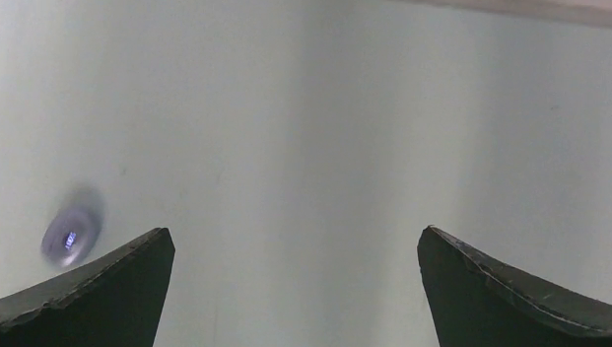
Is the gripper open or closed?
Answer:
It is open
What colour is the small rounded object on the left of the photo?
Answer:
The small rounded object is a greyish purple.
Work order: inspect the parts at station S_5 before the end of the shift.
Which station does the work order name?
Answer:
Station S_5
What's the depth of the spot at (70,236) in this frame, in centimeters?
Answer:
approx. 42 cm
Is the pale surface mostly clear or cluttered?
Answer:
Mostly clear
